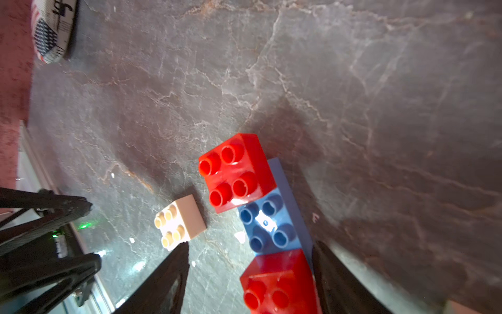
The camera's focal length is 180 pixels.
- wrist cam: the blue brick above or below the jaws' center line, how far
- 0.5 in up
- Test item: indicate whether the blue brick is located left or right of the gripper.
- right
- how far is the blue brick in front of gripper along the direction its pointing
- 0.5 in
